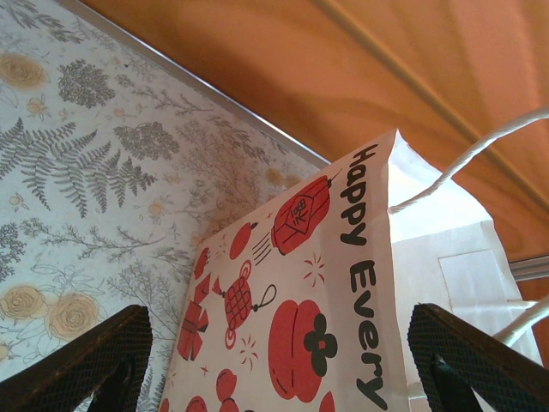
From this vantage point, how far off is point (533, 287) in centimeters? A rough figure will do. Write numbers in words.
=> seventy-seven centimetres
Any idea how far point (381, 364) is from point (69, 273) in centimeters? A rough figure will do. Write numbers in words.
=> twenty-eight centimetres
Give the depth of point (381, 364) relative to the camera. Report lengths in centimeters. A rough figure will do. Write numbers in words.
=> fourteen centimetres
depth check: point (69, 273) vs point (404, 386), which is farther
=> point (69, 273)
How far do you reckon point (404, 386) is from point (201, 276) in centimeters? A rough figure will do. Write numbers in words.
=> twenty-four centimetres
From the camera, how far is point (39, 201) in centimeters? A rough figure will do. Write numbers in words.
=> thirty-one centimetres
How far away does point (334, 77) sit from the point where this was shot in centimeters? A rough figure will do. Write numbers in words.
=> forty-seven centimetres
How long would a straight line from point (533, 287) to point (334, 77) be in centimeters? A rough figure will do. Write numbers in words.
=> seventy-one centimetres
